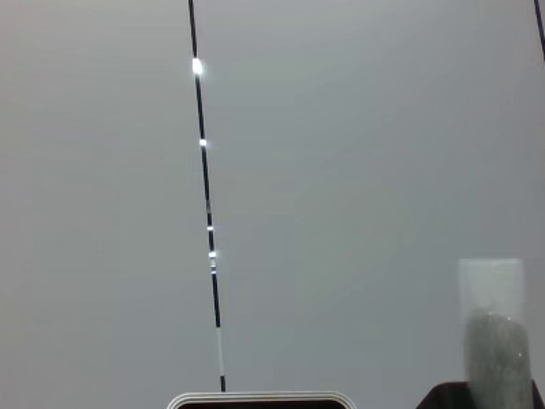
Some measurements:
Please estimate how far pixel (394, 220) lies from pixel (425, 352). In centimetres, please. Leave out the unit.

14.3

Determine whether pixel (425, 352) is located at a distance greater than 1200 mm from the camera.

No.

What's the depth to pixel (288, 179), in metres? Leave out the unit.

0.887

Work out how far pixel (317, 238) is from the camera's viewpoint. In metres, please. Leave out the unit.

0.877

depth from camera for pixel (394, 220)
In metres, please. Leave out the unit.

0.890

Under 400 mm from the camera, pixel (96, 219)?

No.

